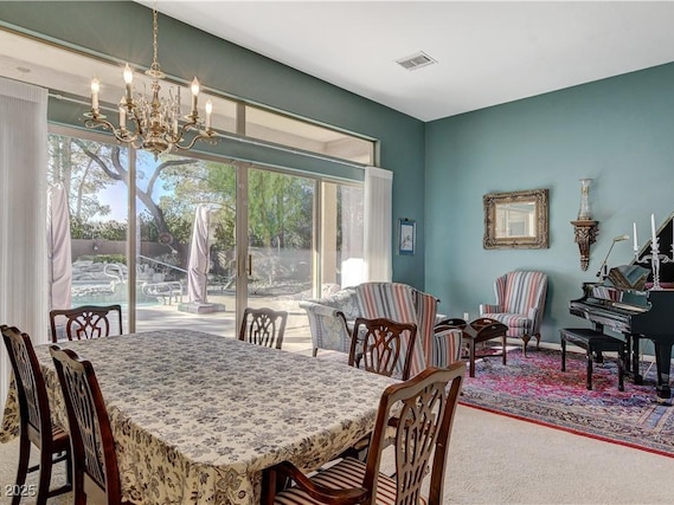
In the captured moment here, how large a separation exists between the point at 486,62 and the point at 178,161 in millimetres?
3557

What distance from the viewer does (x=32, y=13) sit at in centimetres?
328

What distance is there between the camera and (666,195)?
4.94 metres

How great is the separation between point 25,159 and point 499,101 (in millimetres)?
5718

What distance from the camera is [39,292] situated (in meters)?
3.28

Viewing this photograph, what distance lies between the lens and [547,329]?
5.84 metres

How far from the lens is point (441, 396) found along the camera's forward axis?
4.15 ft

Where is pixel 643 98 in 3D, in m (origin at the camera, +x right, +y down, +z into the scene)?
(3.69, -1.85, 5.08)

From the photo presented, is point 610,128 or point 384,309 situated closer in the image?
point 384,309

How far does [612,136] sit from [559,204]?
1024 millimetres

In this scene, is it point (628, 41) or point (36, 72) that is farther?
point (628, 41)

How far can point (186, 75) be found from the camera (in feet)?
13.7

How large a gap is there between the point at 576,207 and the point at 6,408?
6102 mm

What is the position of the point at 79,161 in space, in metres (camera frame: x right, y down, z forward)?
(-2.17, -0.77, 3.70)

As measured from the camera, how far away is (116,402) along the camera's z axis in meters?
1.51

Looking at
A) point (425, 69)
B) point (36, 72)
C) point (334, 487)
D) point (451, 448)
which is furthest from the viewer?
point (425, 69)

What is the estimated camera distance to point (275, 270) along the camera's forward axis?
5.23 meters

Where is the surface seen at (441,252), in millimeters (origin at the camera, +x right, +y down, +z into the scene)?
(1721, 0, 7050)

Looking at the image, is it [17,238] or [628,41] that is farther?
[628,41]

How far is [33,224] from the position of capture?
327 cm

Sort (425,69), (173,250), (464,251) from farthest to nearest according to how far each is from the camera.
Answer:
1. (464,251)
2. (425,69)
3. (173,250)

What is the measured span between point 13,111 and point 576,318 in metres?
6.32

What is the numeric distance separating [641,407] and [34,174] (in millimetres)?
5060
